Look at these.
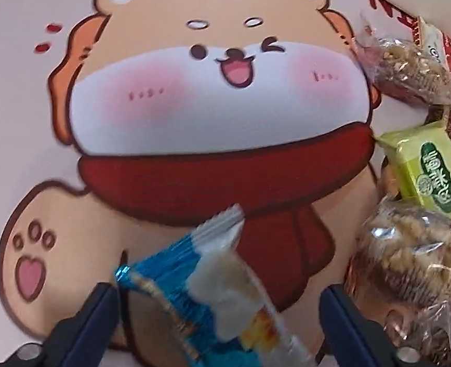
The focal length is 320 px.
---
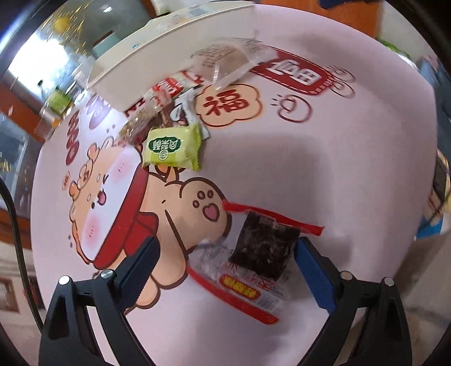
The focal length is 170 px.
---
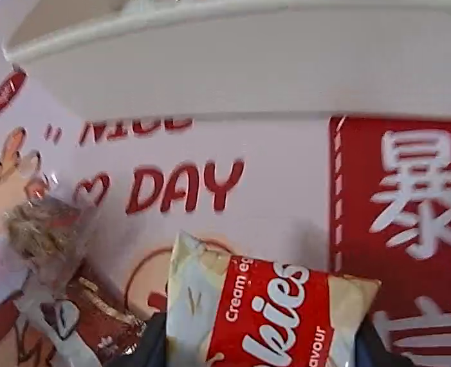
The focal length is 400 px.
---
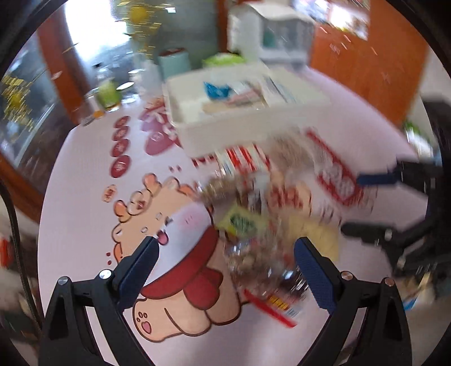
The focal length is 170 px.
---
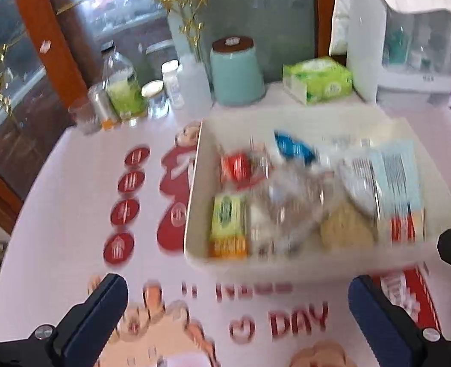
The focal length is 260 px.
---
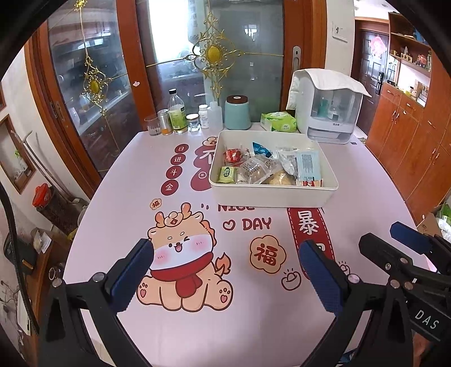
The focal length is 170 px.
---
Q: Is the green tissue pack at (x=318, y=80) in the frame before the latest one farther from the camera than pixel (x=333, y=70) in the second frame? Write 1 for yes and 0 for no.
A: 1
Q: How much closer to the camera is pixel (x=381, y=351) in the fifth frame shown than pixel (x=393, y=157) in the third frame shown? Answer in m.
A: 0.116
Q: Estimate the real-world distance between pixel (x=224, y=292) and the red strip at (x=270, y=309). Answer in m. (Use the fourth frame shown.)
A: 0.061
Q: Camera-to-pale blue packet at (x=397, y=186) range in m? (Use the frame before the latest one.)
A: 0.274
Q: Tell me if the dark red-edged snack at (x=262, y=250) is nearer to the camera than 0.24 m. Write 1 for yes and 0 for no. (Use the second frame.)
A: 1
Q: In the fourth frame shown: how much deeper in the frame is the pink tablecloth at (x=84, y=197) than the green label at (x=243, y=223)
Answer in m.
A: 0.063
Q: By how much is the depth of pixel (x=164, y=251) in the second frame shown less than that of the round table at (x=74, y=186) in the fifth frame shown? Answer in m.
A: 0.330
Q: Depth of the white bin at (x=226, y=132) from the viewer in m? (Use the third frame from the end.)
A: 0.266
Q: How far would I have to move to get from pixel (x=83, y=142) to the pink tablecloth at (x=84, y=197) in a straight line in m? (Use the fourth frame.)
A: 0.241
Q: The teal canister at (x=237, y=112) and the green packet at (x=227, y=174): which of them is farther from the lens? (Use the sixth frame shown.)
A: teal canister
